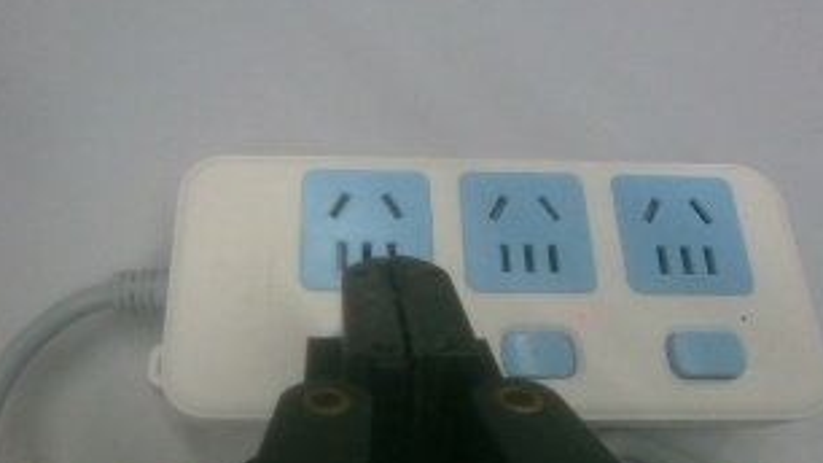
<question>The spot occupied by the blue switch at pixel x=706, y=353 is where the power strip at pixel x=622, y=265 needs to end up; what move in the camera's left/right, up/down and forward/back directions gets it there? Give it in m. Roughly is fine.</question>
<answer>0.02 metres to the right, 0.02 metres down and 0.01 metres back</answer>
<question>Is the width of the blue switch over 0.03 metres? Reply YES or NO.</question>
<answer>NO</answer>
